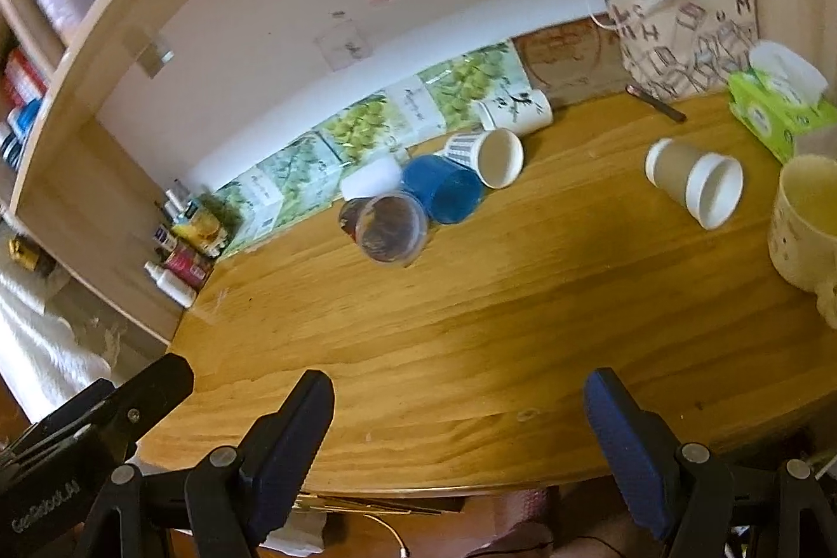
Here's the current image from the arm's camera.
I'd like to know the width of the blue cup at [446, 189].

Looks like 0.064 metres.

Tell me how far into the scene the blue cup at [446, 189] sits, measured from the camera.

Roughly 0.451 metres from the viewpoint.

